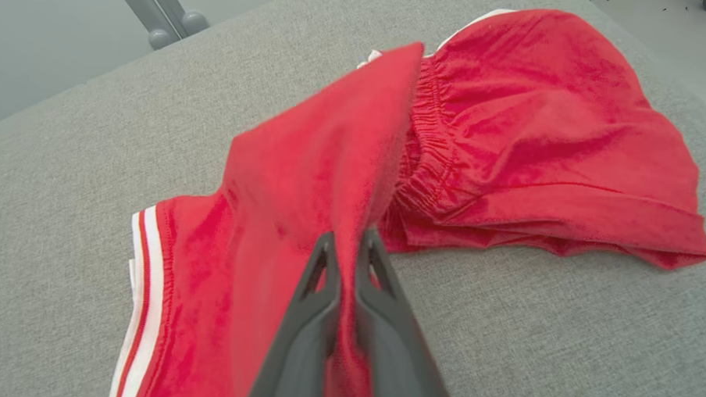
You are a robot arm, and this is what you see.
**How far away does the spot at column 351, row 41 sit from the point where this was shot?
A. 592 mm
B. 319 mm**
B

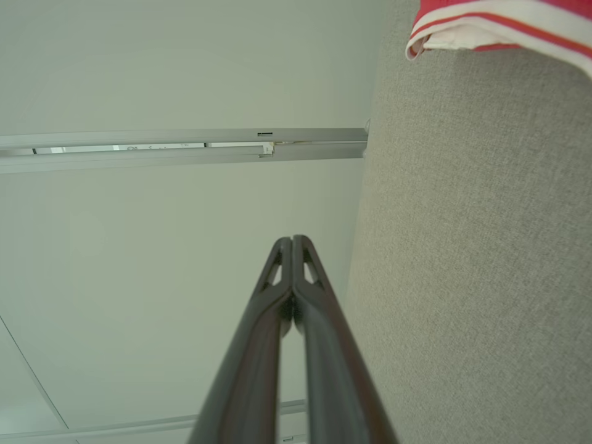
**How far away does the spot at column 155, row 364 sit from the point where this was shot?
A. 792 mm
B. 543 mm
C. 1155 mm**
A

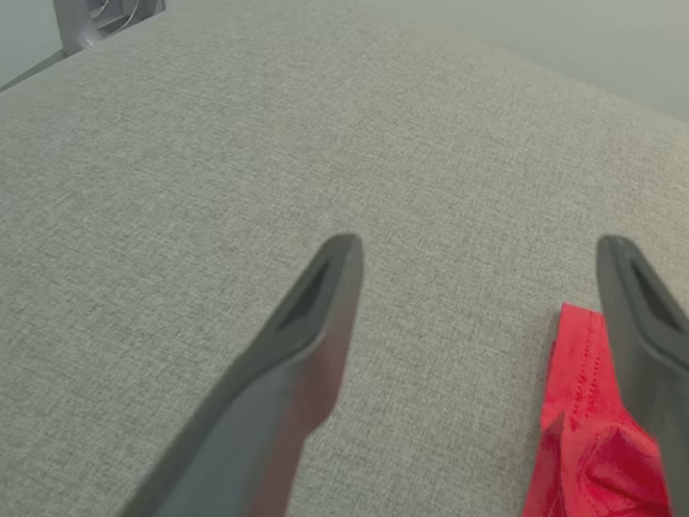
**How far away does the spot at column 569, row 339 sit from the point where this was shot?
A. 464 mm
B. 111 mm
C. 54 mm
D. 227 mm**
D

